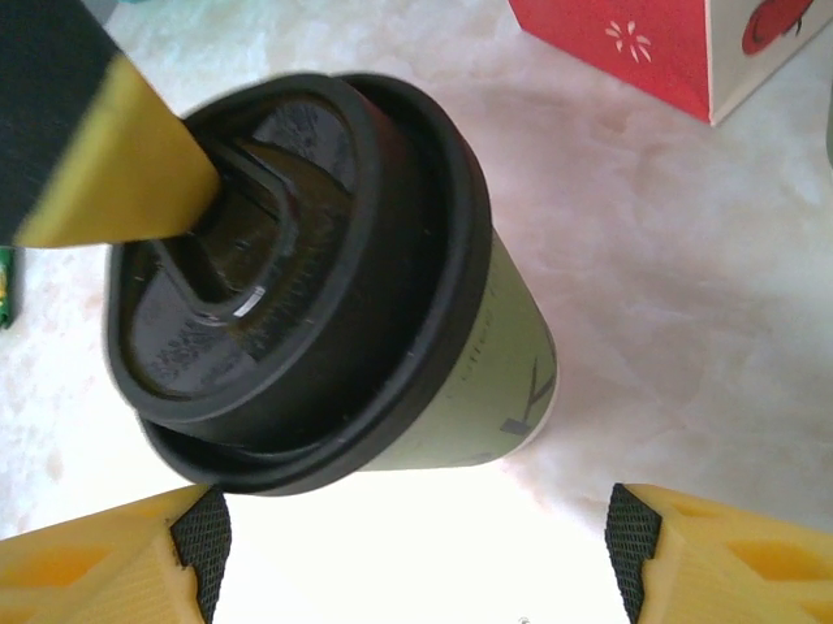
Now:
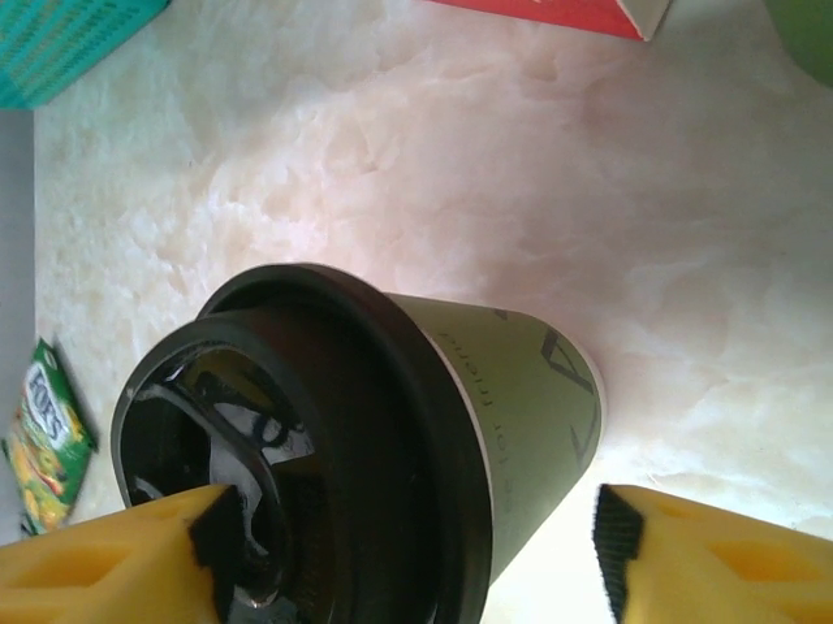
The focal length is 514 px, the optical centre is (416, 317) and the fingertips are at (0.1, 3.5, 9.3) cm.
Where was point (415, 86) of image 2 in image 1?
[497, 98]
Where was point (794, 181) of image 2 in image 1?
[797, 272]
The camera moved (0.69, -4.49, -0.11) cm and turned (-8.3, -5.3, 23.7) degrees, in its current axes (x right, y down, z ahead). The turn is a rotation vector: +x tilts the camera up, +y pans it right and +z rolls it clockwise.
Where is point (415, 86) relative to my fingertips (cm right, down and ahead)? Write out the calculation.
In image 1: (497, 98)
Lens distortion: small
Without the rotation = (497, 98) rotated by (8.3, 5.3, -23.7) degrees = (433, -24)
Disparity in y = -24 - 86 = -110 px
Pixels from centre = -24 - 317 = -341 px
Depth = (focal length · move down - pixels from centre · move ahead) / disparity = (514 · (-4.49) - (-341) · (-0.11)) / (-110) = (-2307.86 - 37.51) / (-110) = -2345.37 / (-110) = 21.3 cm
Right of the camera = (x - centre x) · depth / focal length = (415 - 416) · 21.3 / 514 = 0.0 cm
Down from the camera = (y - centre y) · depth / focal length = (86 - 317) · 21.3 / 514 = -9.6 cm
Offset = (right, down, depth) - fingertips = (0.0, -9.6, 21.3) - (0.1, 3.5, 9.3) = (-0.1, -13.1, 12.0) cm
If I closed now, would that point be between the fingertips? no
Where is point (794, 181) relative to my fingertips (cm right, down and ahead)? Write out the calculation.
In image 1: (797, 272)
Lens distortion: small
Without the rotation = (797, 272) rotated by (8.3, 5.3, -23.7) degrees = (822, 10)
Disparity in y = 10 - 181 = -171 px
Pixels from centre = 10 - 317 = -307 px
Depth = (focal length · move down - pixels from centre · move ahead) / disparity = (514 · (-4.49) - (-307) · (-0.11)) / (-171) = (-2307.86 - 33.77) / (-171) = -2341.63 / (-171) = 13.7 cm
Right of the camera = (x - centre x) · depth / focal length = (794 - 416) · 13.7 / 514 = 10.1 cm
Down from the camera = (y - centre y) · depth / focal length = (181 - 317) · 13.7 / 514 = -3.6 cm
Offset = (right, down, depth) - fingertips = (10.1, -3.6, 13.7) - (0.1, 3.5, 9.3) = (10.0, -7.1, 4.4) cm
If I closed now, would that point be between the fingertips? no
